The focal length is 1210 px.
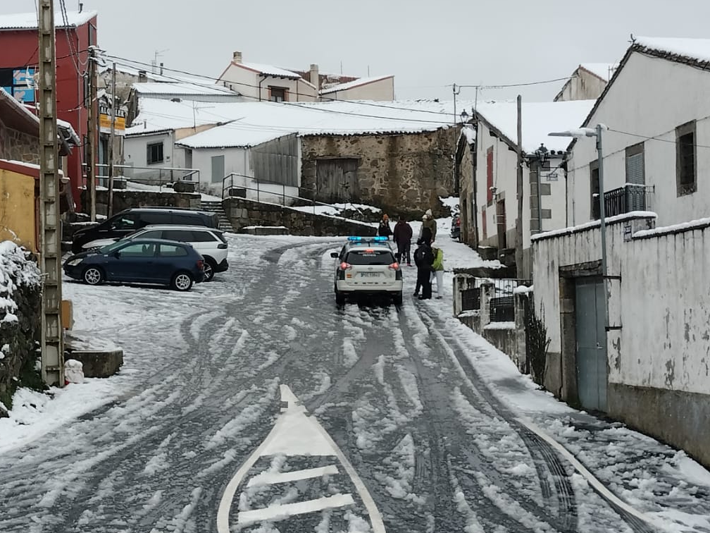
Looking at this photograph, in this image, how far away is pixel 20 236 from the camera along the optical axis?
25018mm

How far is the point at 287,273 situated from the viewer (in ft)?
127

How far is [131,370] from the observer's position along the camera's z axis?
74.5 ft

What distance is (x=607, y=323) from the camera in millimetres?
18936

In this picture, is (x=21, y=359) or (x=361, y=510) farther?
(x=21, y=359)

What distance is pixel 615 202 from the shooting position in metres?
30.2

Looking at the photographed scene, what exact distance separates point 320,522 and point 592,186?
76.2 feet

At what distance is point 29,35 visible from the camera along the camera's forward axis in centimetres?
4115

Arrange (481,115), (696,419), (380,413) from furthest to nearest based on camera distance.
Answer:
(481,115) → (380,413) → (696,419)

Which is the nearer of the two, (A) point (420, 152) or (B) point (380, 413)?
(B) point (380, 413)

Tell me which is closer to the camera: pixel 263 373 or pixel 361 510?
pixel 361 510

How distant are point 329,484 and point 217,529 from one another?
7.42 feet

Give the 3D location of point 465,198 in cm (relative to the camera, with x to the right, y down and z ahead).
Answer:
(468, -291, 5182)

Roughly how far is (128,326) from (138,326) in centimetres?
27

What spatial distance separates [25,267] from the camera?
22.3m

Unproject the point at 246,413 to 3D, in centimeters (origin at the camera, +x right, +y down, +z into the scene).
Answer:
(-169, 229, 1880)

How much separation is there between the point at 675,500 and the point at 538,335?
8.95 meters

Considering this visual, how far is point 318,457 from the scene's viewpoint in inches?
621

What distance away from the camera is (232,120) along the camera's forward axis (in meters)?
66.0

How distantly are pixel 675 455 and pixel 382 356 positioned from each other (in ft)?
32.4

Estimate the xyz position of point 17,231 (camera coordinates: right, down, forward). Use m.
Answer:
(-7.09, -0.73, 24.95)

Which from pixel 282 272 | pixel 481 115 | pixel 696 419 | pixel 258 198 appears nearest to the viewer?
pixel 696 419

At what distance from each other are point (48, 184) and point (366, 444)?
7.23m
